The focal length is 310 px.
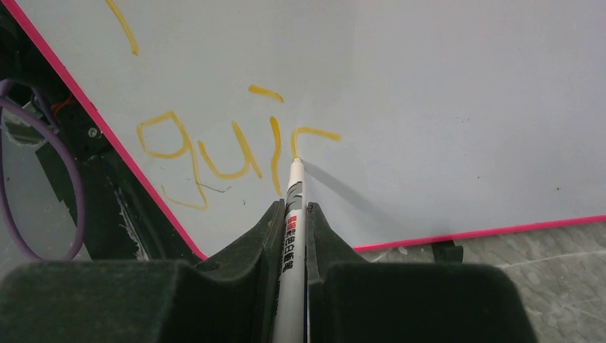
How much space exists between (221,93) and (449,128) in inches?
4.97

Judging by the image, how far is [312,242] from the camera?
0.309ft

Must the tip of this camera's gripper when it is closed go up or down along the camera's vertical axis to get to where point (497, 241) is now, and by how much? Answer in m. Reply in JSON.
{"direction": "down", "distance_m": 0.038}

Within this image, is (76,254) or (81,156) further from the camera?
(81,156)

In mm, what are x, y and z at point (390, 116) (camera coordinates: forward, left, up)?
(169, -45, 29)

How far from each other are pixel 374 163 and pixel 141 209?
0.237 meters

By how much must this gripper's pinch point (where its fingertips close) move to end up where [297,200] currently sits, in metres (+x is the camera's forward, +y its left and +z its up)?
(-0.007, -0.001, 0.005)

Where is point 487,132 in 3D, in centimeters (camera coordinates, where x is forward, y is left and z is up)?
(17.3, -10.0, 2.1)

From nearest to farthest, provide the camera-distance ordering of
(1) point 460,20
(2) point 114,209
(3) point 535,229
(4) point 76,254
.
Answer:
(1) point 460,20, (3) point 535,229, (4) point 76,254, (2) point 114,209

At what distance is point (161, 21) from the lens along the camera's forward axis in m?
0.141

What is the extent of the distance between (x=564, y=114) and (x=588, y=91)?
0.014 meters

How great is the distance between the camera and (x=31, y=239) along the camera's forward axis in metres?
0.321

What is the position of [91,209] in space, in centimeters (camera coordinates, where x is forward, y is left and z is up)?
(30.9, 21.8, -4.0)

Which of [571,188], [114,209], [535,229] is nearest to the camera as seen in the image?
[571,188]

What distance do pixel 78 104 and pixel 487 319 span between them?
1.279ft

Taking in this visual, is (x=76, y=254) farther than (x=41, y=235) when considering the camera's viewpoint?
No

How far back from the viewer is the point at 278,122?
17.4 cm

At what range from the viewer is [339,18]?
5.47 inches

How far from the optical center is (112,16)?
140mm

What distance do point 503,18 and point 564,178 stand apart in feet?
0.384

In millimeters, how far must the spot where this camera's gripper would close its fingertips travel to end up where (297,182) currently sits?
14

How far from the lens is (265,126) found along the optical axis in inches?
6.90

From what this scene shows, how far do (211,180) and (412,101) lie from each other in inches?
5.18

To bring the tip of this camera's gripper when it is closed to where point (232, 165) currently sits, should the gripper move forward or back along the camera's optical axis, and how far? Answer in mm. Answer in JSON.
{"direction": "forward", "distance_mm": 44}

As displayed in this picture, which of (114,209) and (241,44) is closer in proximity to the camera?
(241,44)

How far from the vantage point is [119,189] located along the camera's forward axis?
0.307 m

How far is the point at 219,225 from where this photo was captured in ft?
0.747
